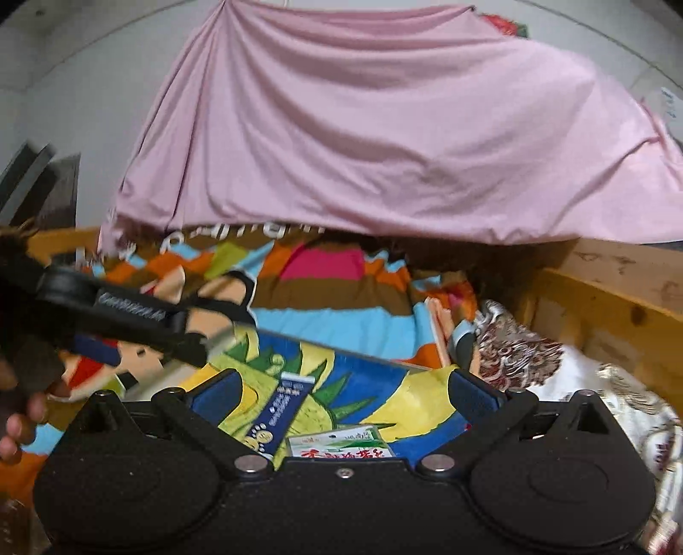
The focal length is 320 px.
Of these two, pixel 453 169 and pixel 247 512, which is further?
pixel 453 169

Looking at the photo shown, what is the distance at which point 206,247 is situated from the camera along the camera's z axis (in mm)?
601

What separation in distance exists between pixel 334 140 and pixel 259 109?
28.4cm

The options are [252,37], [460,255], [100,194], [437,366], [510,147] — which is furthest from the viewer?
[100,194]

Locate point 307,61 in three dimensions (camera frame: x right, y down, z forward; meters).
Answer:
(-0.098, -0.605, 0.663)

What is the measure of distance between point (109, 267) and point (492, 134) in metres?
0.866

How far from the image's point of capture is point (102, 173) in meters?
1.045

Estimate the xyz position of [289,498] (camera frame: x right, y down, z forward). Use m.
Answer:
(-0.010, 0.035, 0.047)

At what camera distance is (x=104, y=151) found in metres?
1.025

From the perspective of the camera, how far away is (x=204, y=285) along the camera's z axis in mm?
513

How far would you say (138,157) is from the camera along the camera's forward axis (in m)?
0.766

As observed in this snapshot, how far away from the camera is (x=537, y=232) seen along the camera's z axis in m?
0.481

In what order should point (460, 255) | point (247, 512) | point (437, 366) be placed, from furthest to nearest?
point (460, 255), point (437, 366), point (247, 512)

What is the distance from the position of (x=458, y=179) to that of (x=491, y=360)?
324mm

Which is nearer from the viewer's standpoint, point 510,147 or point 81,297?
point 81,297

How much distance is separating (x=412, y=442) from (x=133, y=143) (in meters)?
1.407

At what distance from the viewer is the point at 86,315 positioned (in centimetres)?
11.7

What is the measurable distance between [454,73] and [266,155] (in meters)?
0.481

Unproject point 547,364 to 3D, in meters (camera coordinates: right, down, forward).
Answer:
(0.246, 0.085, 0.325)

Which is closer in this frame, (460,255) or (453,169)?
(453,169)

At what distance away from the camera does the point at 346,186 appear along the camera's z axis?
0.622 metres

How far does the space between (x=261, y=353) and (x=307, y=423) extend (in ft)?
0.498

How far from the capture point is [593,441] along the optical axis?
0.051 m
